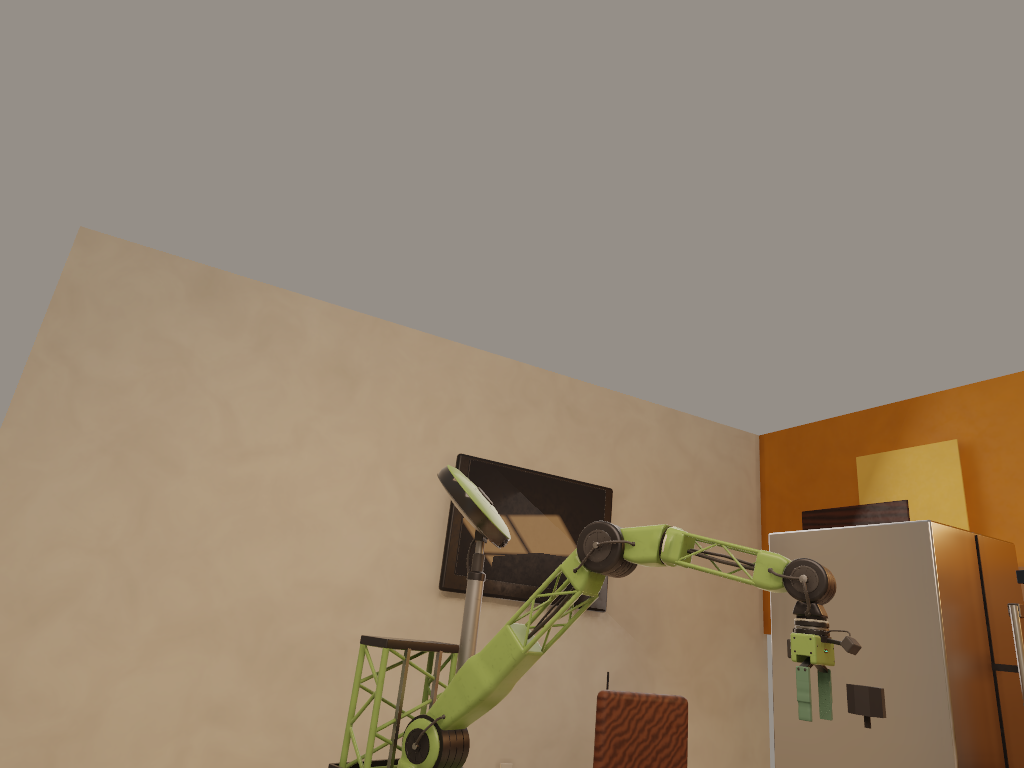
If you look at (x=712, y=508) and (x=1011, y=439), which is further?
(x=712, y=508)

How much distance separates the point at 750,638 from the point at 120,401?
16.371 ft

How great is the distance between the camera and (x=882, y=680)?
3084 mm

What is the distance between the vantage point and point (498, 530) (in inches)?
80.19

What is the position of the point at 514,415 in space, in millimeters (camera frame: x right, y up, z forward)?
(19, -237, 4966)

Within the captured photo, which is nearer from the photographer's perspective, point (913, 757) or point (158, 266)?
point (913, 757)

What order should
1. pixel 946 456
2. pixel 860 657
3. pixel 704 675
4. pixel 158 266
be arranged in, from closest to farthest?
pixel 860 657 < pixel 158 266 < pixel 946 456 < pixel 704 675

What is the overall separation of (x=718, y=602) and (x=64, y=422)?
480.2 centimetres

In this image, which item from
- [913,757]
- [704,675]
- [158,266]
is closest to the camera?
[913,757]

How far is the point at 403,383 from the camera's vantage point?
181.25 inches

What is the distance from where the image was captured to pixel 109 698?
337.6 cm

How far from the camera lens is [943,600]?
2.972 meters

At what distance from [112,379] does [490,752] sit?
3.241m

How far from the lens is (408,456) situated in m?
4.482

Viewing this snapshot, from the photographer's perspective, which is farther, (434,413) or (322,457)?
(434,413)

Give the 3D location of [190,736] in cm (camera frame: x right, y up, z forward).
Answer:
(-170.6, -187.0, 349.7)

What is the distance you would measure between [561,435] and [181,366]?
8.817 ft

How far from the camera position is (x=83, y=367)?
3.704 metres

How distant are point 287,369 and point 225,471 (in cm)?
74.2

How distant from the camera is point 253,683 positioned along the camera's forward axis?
3698mm

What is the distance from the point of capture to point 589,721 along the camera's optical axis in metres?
4.609

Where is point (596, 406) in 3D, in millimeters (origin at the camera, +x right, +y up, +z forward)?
(687, -183, 5358)

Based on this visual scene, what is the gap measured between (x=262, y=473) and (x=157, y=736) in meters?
1.451
